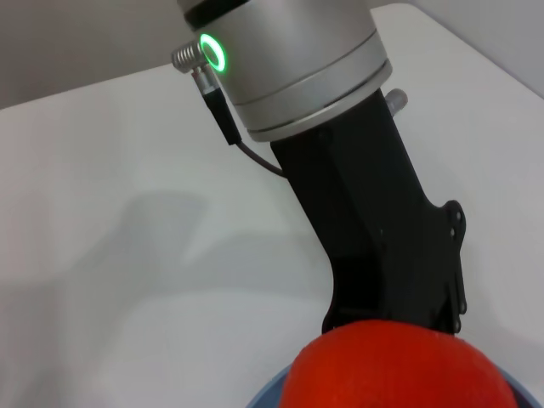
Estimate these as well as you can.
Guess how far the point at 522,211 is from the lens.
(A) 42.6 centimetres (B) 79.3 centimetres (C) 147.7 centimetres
A
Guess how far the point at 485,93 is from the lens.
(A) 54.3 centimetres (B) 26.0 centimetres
A
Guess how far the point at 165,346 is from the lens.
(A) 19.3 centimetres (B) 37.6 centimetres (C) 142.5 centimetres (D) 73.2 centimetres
B
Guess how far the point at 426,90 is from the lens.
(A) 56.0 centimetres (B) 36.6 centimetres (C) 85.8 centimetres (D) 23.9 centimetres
A
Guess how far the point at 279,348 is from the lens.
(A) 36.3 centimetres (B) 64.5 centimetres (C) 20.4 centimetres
A
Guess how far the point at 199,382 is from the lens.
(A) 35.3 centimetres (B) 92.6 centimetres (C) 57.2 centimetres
A
